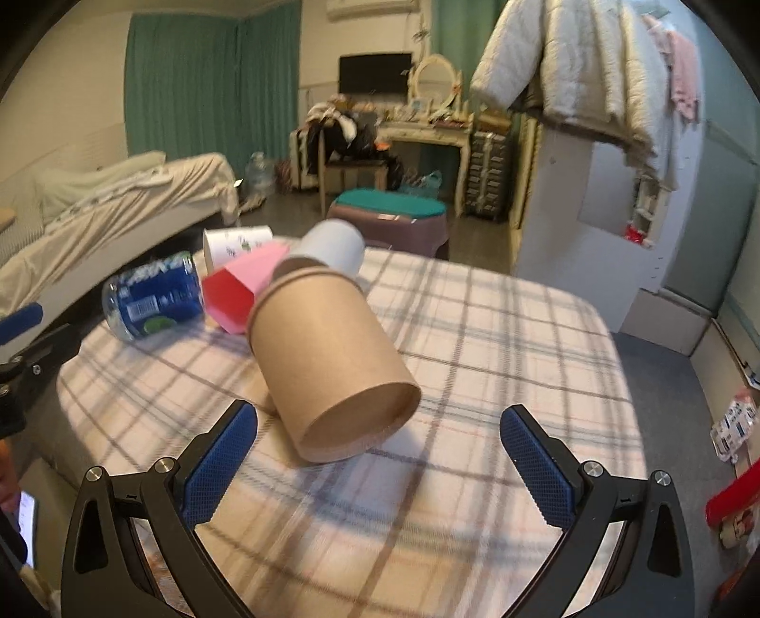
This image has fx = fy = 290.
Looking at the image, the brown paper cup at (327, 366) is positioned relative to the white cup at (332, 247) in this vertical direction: down.
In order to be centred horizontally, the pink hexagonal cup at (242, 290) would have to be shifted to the right.
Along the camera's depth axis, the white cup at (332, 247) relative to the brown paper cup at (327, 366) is farther.
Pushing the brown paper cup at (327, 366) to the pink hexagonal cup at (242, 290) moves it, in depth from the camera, farther
